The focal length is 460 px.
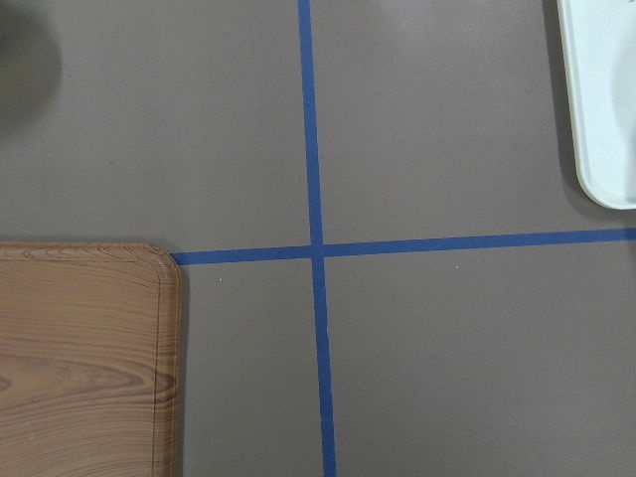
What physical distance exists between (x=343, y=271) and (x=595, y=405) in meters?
0.227

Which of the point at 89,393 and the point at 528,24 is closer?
the point at 89,393

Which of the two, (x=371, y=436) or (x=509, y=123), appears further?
(x=509, y=123)

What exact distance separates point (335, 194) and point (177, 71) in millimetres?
167

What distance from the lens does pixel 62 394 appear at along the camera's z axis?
13.69 inches

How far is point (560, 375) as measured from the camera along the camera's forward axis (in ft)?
1.206

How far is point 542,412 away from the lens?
0.364m

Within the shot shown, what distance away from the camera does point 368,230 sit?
376 mm

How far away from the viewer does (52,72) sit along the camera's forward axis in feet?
1.251

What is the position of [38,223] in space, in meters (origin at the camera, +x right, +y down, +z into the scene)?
(-0.224, -0.015, 0.369)

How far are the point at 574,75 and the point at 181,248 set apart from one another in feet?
1.152

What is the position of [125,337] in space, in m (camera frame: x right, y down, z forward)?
(-0.147, 0.073, 0.353)

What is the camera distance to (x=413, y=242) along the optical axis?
0.375 m

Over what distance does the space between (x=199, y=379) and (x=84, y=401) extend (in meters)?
0.085

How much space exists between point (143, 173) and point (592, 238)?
37.1 cm

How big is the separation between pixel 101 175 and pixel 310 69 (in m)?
0.192

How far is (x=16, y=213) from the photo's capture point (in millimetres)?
369

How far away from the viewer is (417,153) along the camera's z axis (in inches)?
15.05

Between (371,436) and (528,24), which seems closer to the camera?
(371,436)

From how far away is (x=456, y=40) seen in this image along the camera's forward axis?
1.288 feet

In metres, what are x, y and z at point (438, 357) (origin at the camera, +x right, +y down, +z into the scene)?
(0.095, 0.092, 0.367)
